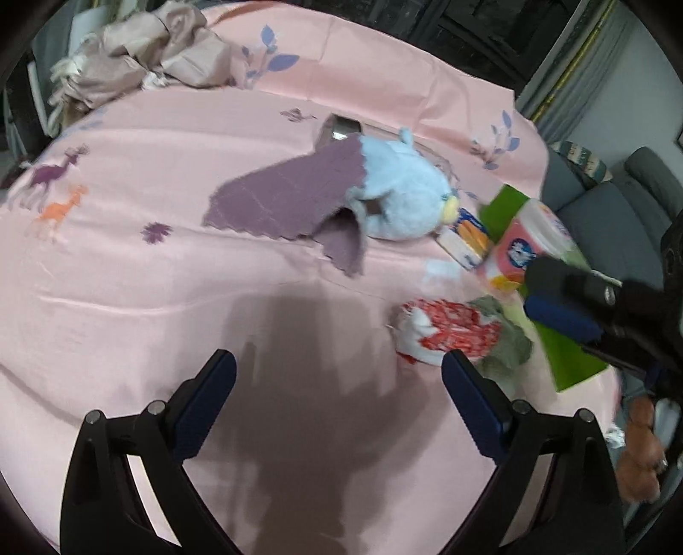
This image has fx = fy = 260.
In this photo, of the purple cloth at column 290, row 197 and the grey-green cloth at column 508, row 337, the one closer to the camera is the grey-green cloth.
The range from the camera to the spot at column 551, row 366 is 9 inches.
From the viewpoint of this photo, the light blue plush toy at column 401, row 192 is 7 inches away.
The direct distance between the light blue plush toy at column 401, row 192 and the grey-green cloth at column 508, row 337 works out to 5 inches.
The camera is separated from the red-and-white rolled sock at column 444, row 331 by 6 inches.
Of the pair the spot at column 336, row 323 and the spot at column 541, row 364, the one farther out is the spot at column 541, row 364.
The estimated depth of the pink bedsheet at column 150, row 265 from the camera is 6 inches.
